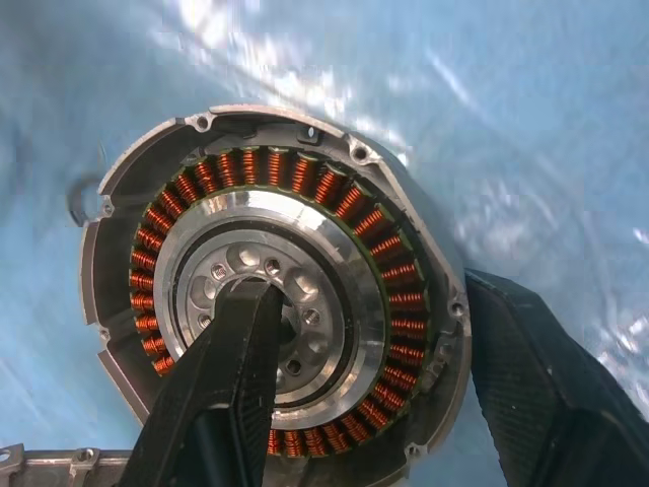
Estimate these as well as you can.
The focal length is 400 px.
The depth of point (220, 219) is 97 mm.
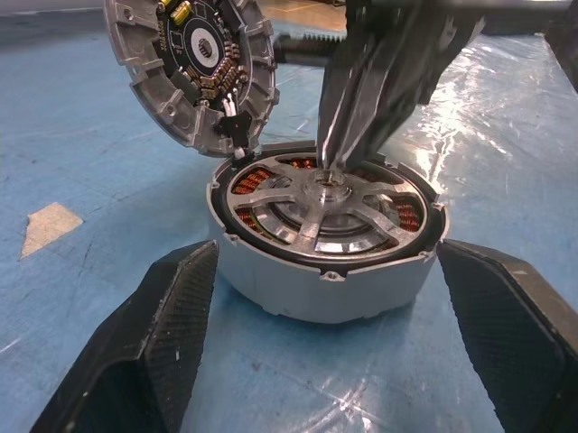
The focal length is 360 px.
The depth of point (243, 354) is 122 mm.
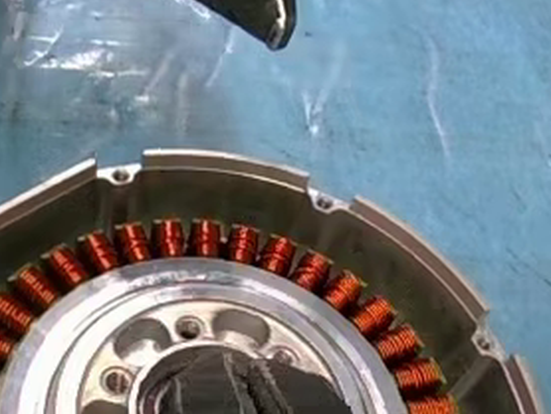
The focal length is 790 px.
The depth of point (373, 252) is 135 mm.
